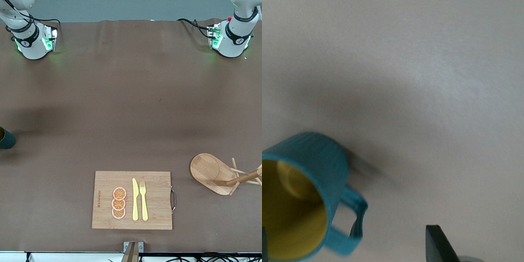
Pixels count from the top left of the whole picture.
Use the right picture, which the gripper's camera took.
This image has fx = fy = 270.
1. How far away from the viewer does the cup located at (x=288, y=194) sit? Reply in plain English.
From the lens, the cup located at (x=288, y=194) is about 27.6 cm away.
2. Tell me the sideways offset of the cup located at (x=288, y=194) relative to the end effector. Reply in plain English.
In the left-right direction, the cup located at (x=288, y=194) is displaced from the claw by 6.5 cm left.
